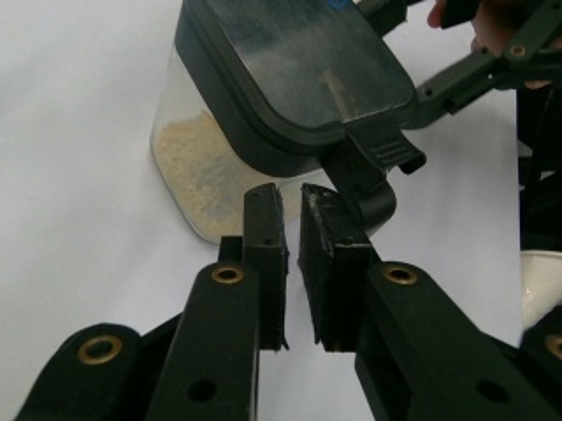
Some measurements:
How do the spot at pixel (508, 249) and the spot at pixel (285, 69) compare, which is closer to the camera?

That would be the spot at pixel (285, 69).

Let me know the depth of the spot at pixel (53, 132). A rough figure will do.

It's 17 centimeters away.

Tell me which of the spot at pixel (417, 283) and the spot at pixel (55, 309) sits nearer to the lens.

The spot at pixel (417, 283) is the nearer one.

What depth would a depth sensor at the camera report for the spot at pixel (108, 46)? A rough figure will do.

Looks like 20 centimeters.

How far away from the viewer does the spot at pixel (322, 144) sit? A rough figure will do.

Estimated at 12 centimeters.

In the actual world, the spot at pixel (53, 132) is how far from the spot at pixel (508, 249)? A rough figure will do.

Best guess: 29 centimeters.

